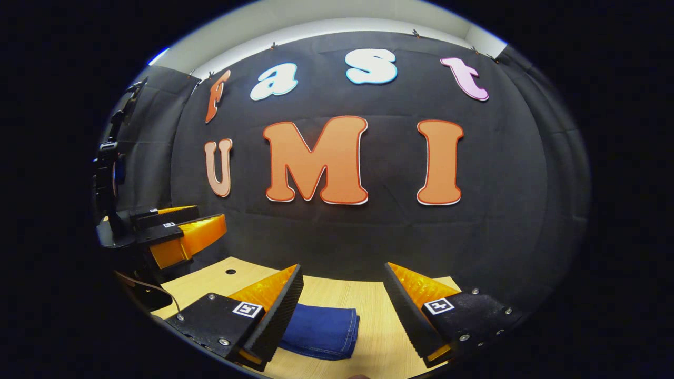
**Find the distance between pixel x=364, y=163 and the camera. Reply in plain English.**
It's about 19.0 inches away.

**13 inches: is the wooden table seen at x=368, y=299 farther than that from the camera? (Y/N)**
Y

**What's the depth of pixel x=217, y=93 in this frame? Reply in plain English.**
That's 21.6 inches.

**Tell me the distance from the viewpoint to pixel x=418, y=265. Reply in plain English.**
Roughly 20.2 inches.

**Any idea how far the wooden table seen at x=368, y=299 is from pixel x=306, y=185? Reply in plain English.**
Around 19.1 inches.

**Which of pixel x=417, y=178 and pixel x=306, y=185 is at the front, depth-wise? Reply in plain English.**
Pixel x=417, y=178 is closest.

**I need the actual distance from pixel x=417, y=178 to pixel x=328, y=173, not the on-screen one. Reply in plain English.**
Roughly 10.6 inches.

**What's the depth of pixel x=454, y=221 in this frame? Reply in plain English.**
Somewhere near 17.8 inches.

